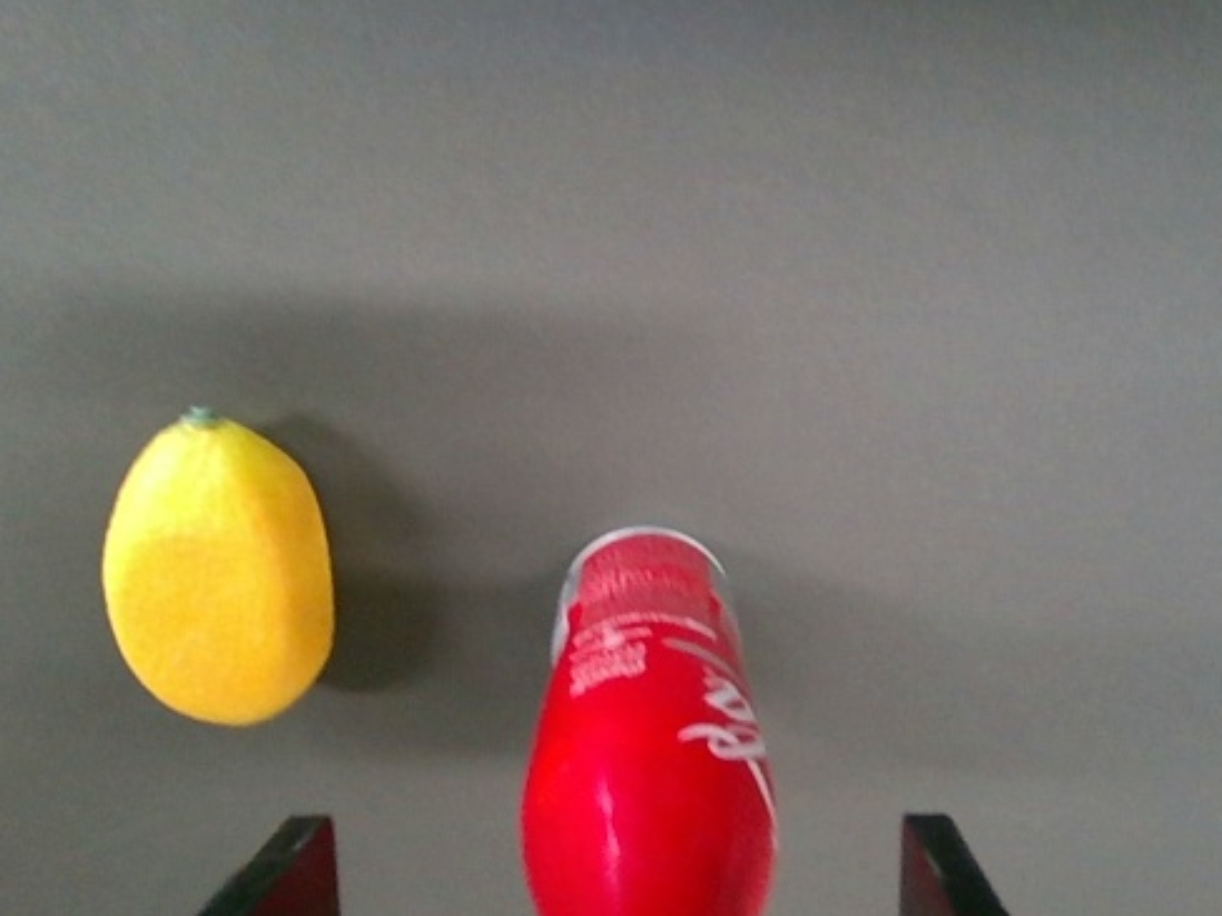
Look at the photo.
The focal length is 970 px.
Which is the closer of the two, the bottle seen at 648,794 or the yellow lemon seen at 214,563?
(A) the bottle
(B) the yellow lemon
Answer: (A) the bottle
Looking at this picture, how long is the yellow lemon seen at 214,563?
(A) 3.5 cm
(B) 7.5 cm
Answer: (B) 7.5 cm
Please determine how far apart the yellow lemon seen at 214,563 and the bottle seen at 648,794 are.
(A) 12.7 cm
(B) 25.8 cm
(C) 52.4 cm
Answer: (A) 12.7 cm
